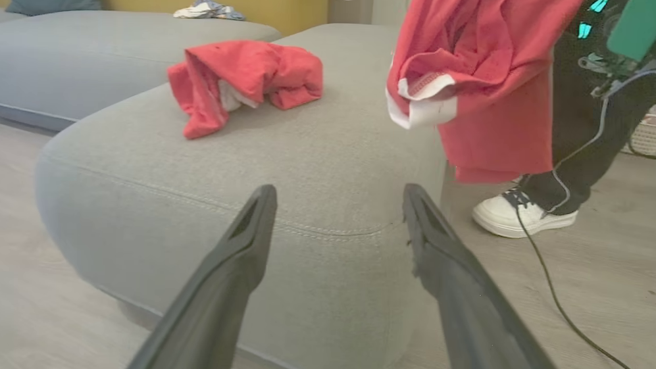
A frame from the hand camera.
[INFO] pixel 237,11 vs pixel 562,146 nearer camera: pixel 562,146
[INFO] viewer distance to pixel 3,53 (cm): 100.1
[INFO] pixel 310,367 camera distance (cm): 41.5
